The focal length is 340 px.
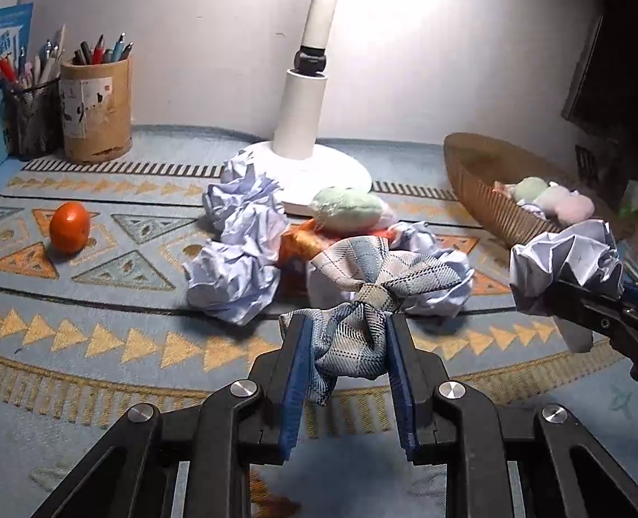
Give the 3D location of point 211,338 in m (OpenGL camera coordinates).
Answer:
(-0.069, -0.051, -0.209)

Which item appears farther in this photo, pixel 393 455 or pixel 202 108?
pixel 202 108

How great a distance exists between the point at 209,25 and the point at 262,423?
43.9 cm

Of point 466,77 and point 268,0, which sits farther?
point 466,77

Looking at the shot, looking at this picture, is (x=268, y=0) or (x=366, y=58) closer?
(x=268, y=0)

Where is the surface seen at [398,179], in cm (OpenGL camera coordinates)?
(10.6, 10.5, -44.0)

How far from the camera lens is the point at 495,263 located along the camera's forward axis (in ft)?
1.084

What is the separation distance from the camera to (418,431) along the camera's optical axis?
0.068 m

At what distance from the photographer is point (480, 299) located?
0.282 metres

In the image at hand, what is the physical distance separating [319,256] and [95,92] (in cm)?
33.1

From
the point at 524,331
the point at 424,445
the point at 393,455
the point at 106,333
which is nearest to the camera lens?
the point at 424,445

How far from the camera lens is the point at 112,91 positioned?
30.2 centimetres

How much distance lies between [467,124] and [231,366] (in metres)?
0.477

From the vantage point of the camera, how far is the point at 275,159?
381 mm

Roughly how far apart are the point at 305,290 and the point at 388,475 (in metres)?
0.143

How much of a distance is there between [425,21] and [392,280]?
1.335ft

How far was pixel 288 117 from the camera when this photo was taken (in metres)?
0.360

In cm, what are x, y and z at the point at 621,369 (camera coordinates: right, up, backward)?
(29.2, -11.7, -22.6)

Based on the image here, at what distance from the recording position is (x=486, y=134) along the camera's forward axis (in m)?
0.479

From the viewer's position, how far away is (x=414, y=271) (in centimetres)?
14.6

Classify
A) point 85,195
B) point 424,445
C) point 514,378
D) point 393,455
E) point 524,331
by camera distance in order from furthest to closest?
point 85,195 > point 524,331 > point 514,378 > point 393,455 > point 424,445

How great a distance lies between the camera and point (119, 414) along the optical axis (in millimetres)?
153

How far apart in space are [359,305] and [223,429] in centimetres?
7.7
